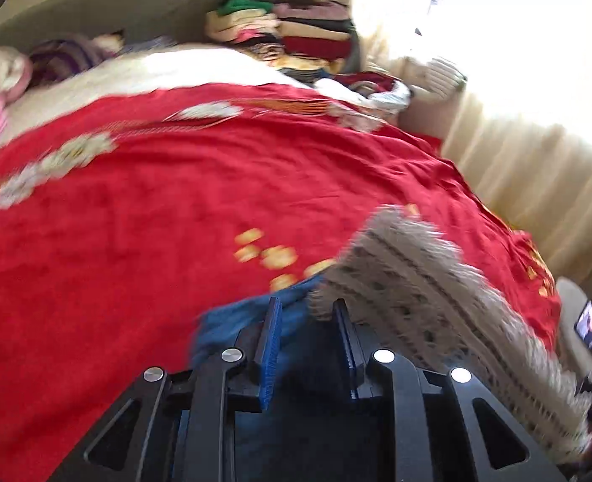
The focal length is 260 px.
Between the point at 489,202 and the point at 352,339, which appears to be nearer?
the point at 352,339

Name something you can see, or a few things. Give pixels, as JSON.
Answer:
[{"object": "lace cuff", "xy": [415, 285]}]

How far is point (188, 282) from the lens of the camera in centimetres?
16.5

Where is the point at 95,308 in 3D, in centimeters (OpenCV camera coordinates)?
(-13.5, 4.5, 13.1)

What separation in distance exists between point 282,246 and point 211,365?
0.464 ft

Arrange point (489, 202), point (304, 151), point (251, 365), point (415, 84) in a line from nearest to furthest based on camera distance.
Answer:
point (251, 365)
point (304, 151)
point (489, 202)
point (415, 84)

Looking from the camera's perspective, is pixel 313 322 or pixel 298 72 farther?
pixel 298 72

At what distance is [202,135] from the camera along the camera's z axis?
0.30 metres

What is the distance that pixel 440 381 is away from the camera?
65 millimetres

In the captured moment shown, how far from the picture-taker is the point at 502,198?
108.2cm

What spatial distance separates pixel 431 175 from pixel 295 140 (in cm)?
21.0

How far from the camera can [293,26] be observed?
1.19 m

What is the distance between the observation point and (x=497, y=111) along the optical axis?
36.77 inches

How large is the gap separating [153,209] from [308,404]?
0.19 metres

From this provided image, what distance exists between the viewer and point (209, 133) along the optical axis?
30.4cm

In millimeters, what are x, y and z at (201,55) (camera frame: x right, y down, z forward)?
(-402, -767, 822)

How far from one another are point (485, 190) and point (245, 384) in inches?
61.97

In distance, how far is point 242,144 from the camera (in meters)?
0.30
